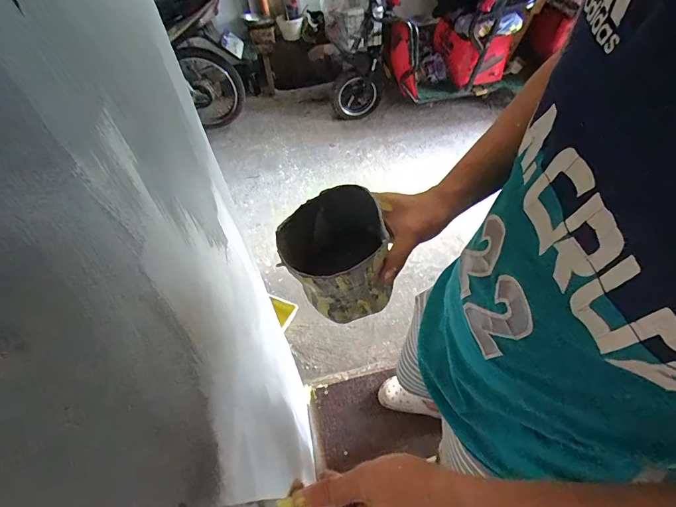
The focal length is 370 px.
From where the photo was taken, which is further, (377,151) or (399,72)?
(377,151)

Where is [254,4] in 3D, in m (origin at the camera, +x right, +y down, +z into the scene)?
(-0.535, -1.592, 2.376)

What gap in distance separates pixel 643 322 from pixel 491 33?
239.2cm

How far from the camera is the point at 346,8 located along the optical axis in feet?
6.793

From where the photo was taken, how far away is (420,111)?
2.503 metres

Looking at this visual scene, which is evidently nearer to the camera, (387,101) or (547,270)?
(547,270)

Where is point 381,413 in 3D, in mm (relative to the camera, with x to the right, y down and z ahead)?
(148, 540, 1258)

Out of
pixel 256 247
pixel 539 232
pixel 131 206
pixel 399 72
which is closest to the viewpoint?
pixel 131 206

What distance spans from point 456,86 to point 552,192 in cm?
239.0

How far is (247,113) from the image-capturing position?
2.718 m

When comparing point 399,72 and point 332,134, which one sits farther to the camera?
point 332,134

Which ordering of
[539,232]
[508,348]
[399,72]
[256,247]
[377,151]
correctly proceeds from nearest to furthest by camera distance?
[539,232]
[508,348]
[256,247]
[399,72]
[377,151]

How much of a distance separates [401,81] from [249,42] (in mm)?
1062

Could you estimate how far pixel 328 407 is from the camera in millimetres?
1285

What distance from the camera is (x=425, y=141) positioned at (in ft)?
7.993

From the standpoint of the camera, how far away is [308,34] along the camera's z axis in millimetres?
2525

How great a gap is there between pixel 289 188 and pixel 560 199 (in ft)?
6.976

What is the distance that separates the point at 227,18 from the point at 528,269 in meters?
2.466

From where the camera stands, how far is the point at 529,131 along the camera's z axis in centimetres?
29.7

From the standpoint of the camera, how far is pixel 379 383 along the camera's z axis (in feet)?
4.344

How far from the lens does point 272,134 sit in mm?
2622

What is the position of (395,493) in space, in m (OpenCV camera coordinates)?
(0.039, 0.166, 0.257)

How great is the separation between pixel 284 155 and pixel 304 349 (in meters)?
1.399
